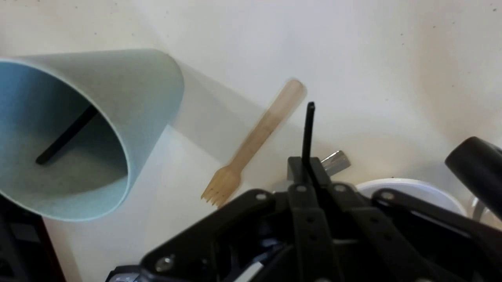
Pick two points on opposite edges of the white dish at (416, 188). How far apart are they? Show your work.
Actual size ≈ 8.3 cm
Opposite edges: (363, 182), (458, 201)
Size in the image = √((458 − 363)² + (201 − 182)²) = 97 px
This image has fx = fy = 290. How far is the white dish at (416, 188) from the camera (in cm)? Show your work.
Depth = focal length × actual size ÷ size in the image = 290 × 8.3 ÷ 97 = 24.8 cm
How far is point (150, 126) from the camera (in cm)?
15.9
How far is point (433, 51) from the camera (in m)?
0.213
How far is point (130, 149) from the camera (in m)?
0.132
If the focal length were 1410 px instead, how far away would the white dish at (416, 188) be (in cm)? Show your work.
Depth = focal length × actual size ÷ size in the image = 1410 × 8.3 ÷ 97 = 120.6 cm
